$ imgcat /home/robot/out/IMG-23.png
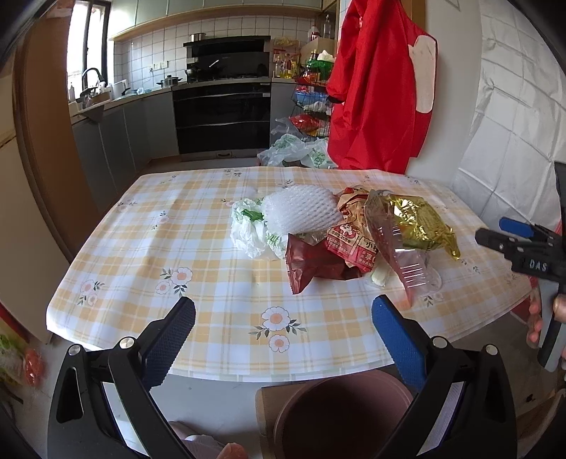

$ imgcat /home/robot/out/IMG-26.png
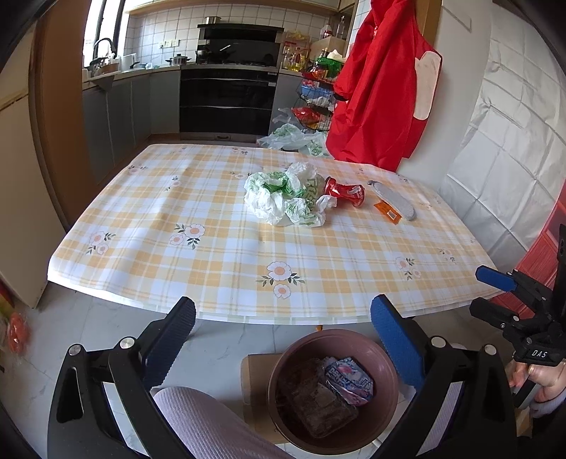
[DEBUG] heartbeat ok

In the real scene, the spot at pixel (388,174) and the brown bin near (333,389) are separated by 76.3 cm, point to point.
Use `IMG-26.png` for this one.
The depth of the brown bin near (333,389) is 38.4 cm.
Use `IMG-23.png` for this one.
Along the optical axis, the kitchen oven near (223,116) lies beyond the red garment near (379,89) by 123.1 cm.
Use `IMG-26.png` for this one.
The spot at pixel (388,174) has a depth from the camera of 76.4 cm.
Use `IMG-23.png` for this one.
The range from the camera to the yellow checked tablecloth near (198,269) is 35.0 cm.
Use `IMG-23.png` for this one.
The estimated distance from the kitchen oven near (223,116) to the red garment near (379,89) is 161.4 cm.
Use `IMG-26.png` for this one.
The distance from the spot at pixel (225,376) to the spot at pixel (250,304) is 50.6 cm.
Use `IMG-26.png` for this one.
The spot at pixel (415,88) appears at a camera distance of 52.0 cm.
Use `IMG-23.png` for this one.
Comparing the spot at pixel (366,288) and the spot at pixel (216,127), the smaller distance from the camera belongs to the spot at pixel (366,288).
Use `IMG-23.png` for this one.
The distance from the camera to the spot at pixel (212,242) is 40.0 cm.
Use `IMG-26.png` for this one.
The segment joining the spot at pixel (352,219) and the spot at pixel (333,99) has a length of 120.5 cm.
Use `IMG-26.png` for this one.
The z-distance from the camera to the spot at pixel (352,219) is 49.5 cm.
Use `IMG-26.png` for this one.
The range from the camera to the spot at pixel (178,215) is 40.4 cm.
